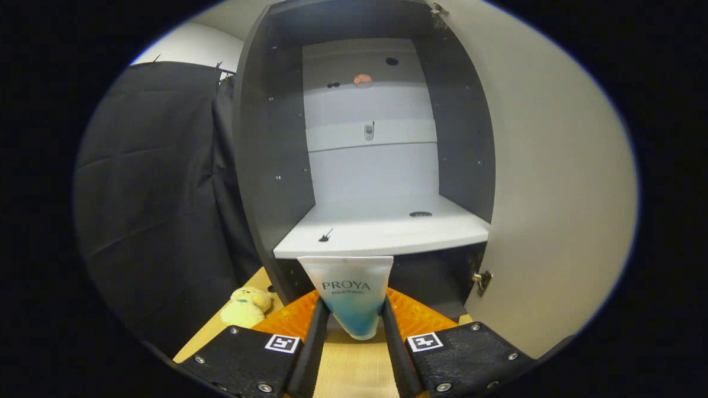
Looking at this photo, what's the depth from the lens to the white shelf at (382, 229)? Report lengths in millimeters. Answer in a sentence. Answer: It's roughly 306 millimeters from the lens.
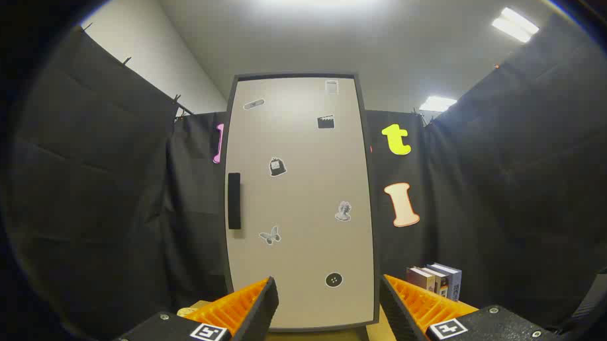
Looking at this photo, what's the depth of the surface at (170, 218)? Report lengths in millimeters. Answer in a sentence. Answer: It's roughly 1077 millimeters from the lens.
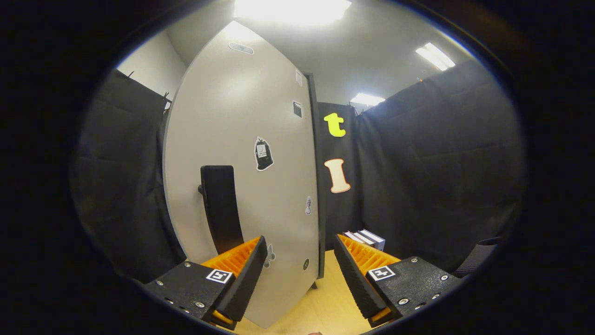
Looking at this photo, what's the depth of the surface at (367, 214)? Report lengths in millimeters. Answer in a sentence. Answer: It's roughly 1290 millimeters from the lens.
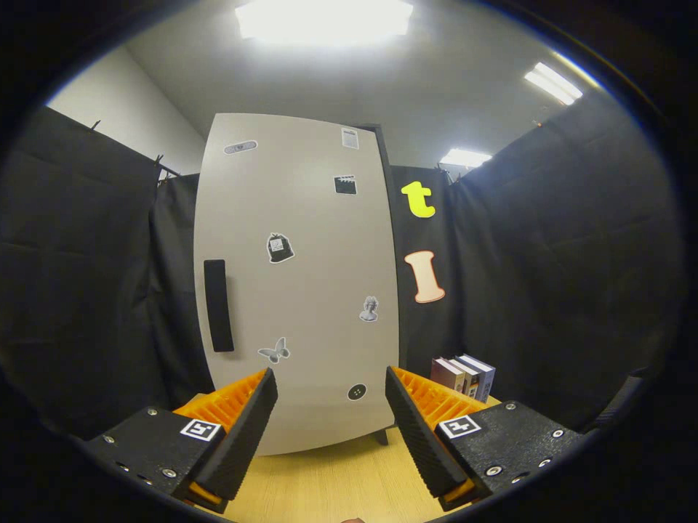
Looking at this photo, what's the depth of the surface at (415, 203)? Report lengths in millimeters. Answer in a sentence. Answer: It's roughly 1529 millimeters from the lens.
